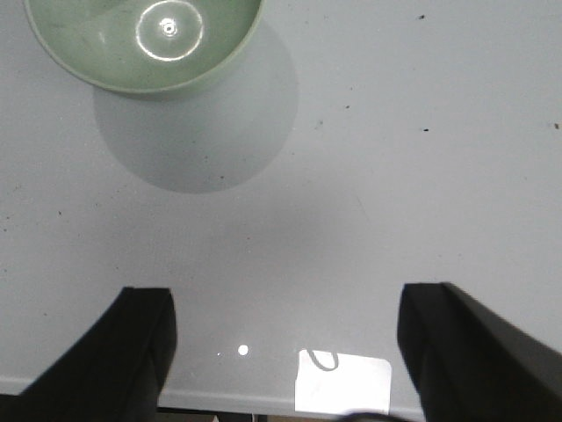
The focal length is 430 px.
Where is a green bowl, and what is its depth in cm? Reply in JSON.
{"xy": [144, 43], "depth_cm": 30.0}
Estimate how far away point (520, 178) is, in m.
0.29
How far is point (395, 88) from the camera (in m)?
0.30
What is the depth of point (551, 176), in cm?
29.4
